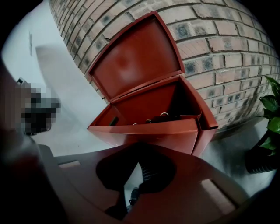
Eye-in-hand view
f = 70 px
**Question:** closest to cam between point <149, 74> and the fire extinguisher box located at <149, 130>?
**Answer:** the fire extinguisher box located at <149, 130>

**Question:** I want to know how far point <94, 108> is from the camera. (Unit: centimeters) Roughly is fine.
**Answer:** about 33 cm

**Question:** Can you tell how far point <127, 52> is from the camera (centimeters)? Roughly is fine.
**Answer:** about 17 cm

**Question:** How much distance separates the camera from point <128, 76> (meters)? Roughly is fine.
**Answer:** about 0.23 m

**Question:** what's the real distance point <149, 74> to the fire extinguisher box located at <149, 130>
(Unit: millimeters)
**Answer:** about 192 mm

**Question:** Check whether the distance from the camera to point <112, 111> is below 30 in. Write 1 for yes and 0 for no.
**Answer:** 1

